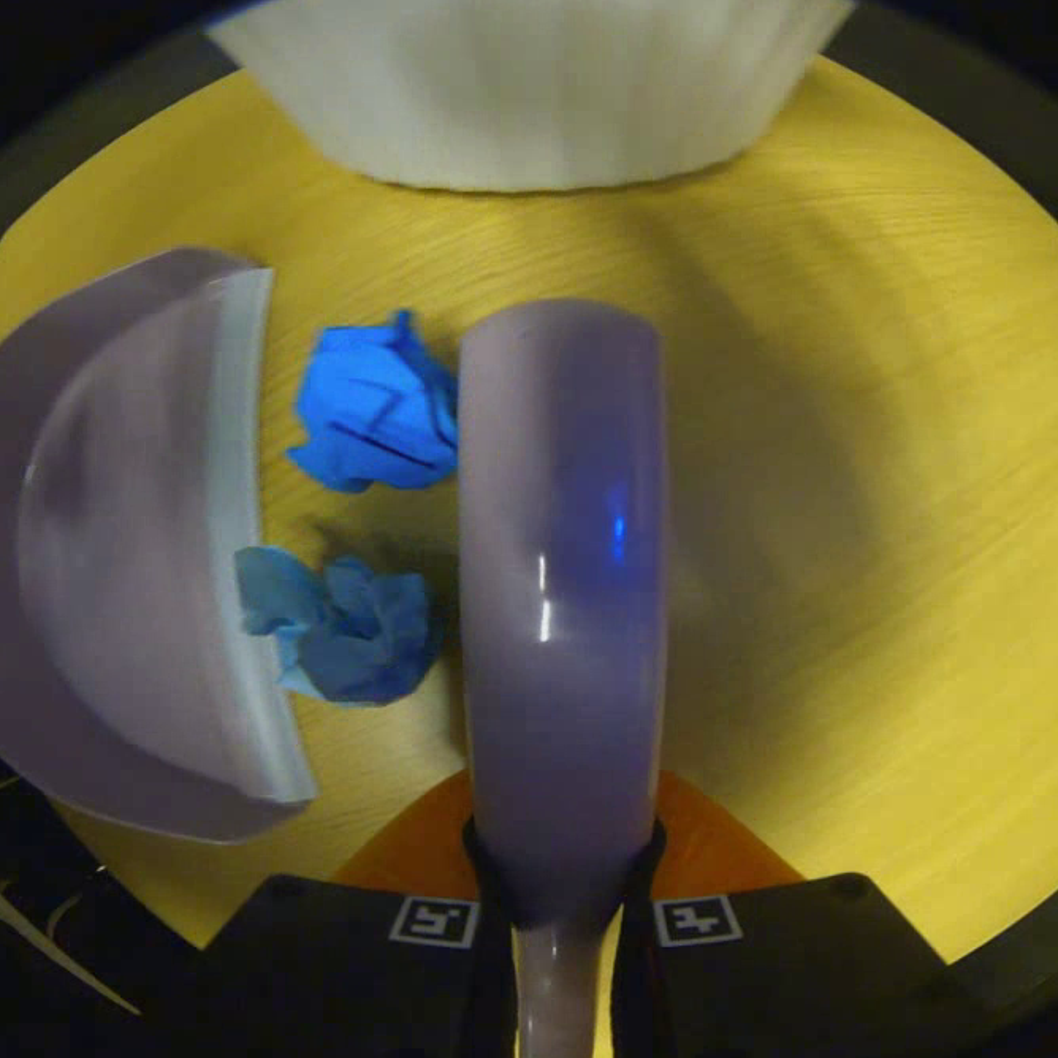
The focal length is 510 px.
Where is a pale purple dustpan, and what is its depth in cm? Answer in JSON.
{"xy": [561, 361], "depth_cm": 7.8}
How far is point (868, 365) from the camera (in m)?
0.13
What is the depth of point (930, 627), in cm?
13.5
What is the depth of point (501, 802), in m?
0.09
